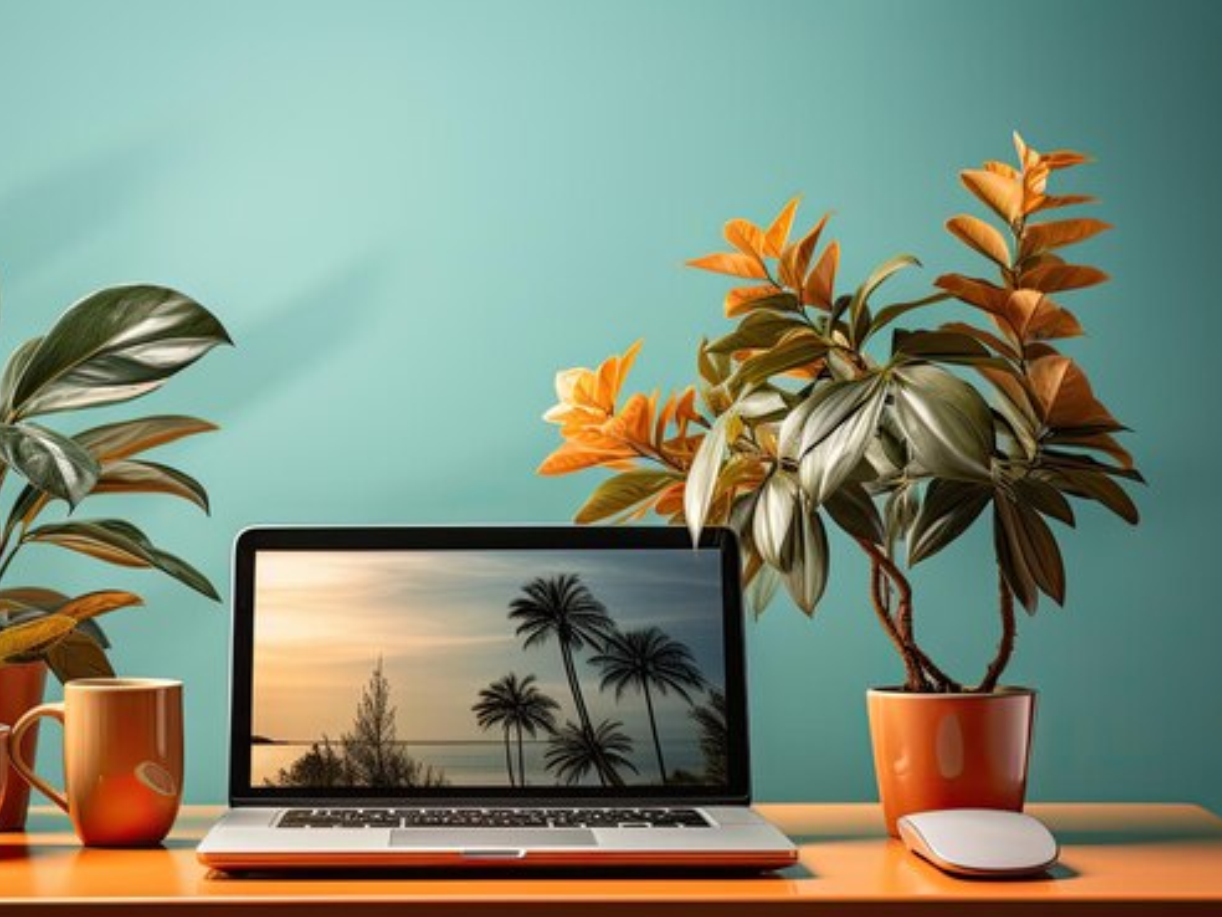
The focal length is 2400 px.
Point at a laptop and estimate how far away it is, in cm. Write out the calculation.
Position in the image: (488, 702)
Opposite edges: (234, 697), (741, 707)
Size in pixels = sqrt((741 - 234)^2 + (707 - 697)^2) = 507 px
Real size: about 32.8 cm
Distance from the camera = focal length * real size / size in pixels = 2400 * 32.8 / 507 = 155.3 cm
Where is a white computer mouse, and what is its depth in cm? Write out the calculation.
Position in the image: (979, 841)
Opposite edges: (897, 828), (1056, 851)
Size in pixels = sqrt((1056 - 897)^2 + (851 - 828)^2) = 161 px
Real size: about 9.3 cm
Distance from the camera = focal length * real size / size in pixels = 2400 * 9.3 / 161 = 138.6 cm
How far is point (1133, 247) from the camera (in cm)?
189.6
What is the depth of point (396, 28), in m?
1.91
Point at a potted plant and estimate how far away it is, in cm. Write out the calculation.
Position in the image: (882, 448)
Opposite edges: (793, 205), (982, 801)
Size in pixels = sqrt((982 - 793)^2 + (801 - 205)^2) = 625 px
Real size: about 39.5 cm
Distance from the camera = focal length * real size / size in pixels = 2400 * 39.5 / 625 = 151.7 cm
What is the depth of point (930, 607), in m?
1.90
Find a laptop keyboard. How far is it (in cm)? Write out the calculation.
Position in the image: (495, 816)
Opposite edges: (276, 826), (709, 821)
Size in pixels = sqrt((709 - 276)^2 + (826 - 821)^2) = 433 px
Real size: about 26.9 cm
Distance from the camera = focal length * real size / size in pixels = 2400 * 26.9 / 433 = 149.1 cm
